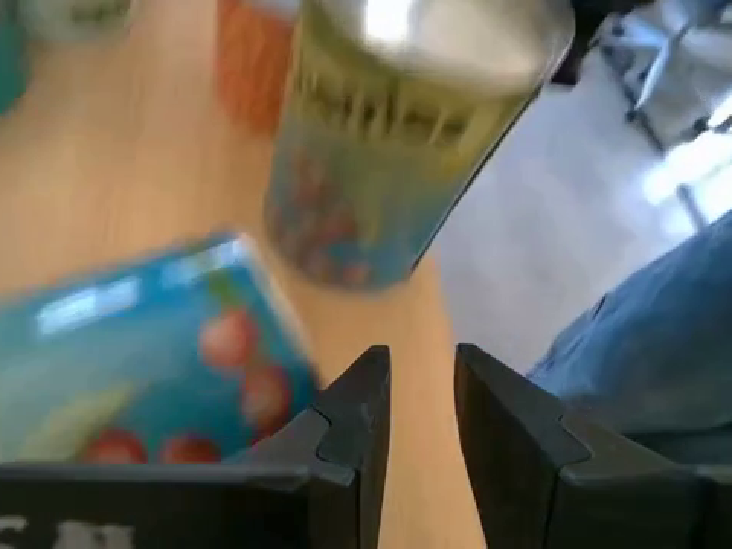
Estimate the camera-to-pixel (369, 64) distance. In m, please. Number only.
0.106
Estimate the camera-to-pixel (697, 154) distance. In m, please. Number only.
2.046
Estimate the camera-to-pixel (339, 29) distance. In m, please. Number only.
0.107
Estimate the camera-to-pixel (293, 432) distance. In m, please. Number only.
0.065
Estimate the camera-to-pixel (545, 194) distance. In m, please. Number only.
1.660
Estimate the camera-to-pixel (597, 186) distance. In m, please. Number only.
1.765
